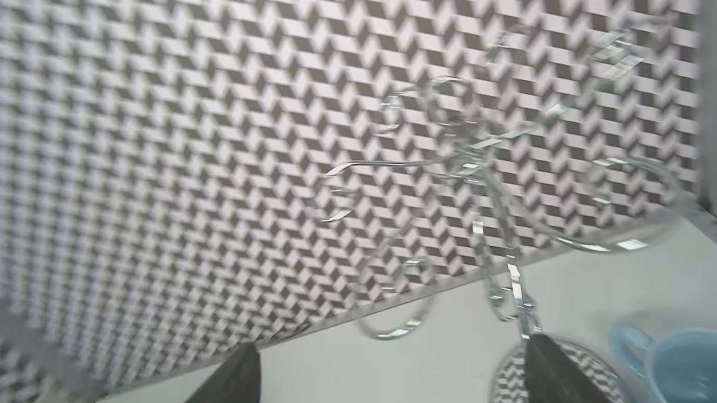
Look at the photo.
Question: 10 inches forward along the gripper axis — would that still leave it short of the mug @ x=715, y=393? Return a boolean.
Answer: false

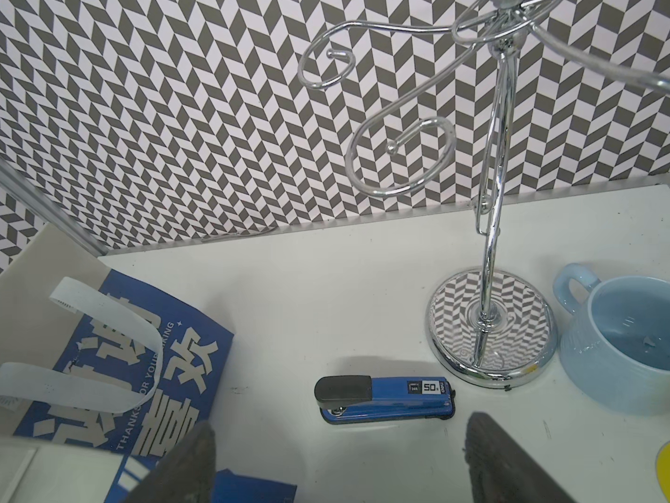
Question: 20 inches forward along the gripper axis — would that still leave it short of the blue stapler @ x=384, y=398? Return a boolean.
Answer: false

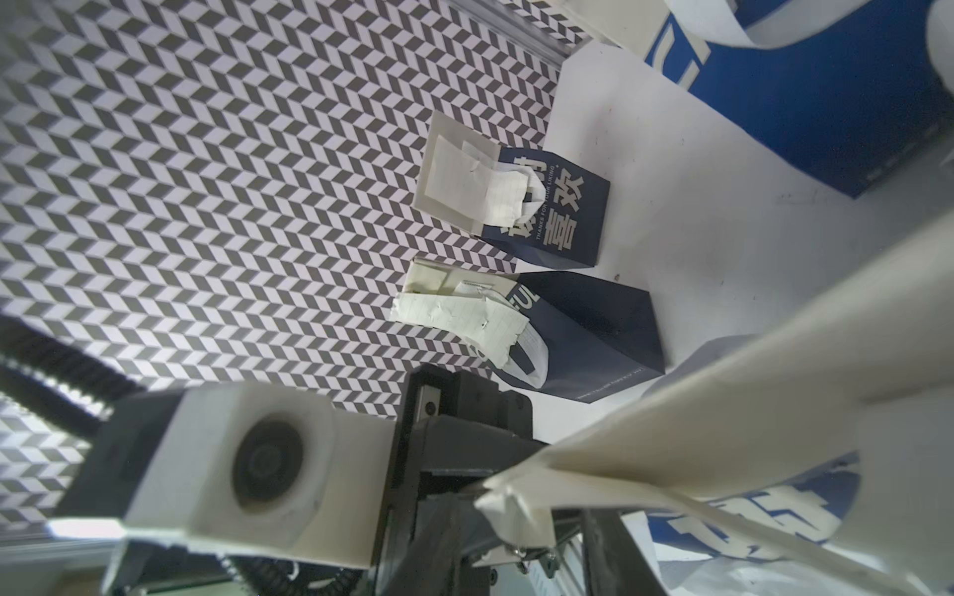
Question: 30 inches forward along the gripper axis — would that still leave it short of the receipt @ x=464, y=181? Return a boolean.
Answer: false

